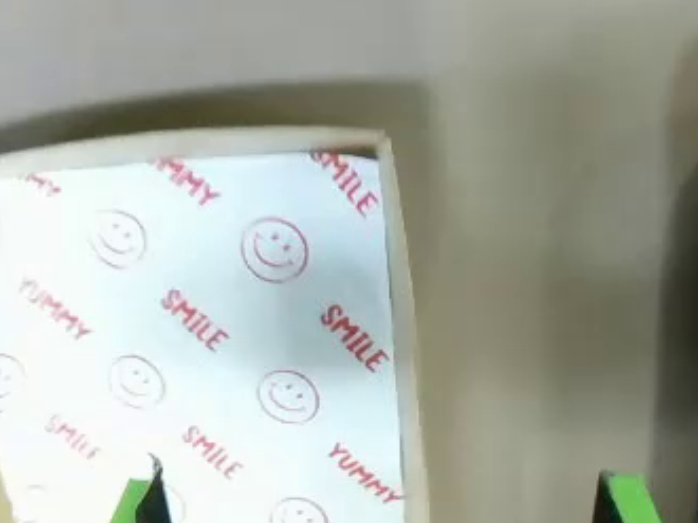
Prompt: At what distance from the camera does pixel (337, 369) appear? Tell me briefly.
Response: Roughly 7.6 inches from the viewpoint.

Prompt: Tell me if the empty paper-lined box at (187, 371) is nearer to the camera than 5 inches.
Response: nope

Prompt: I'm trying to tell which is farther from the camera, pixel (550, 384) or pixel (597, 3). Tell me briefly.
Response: Pixel (550, 384) is further.

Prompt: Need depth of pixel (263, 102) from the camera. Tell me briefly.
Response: Looks like 7.1 inches.

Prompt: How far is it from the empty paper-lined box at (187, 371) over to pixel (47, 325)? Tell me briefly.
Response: approx 1.7 inches

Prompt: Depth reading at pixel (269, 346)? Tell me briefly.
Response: Pixel (269, 346) sits about 7.7 inches away.

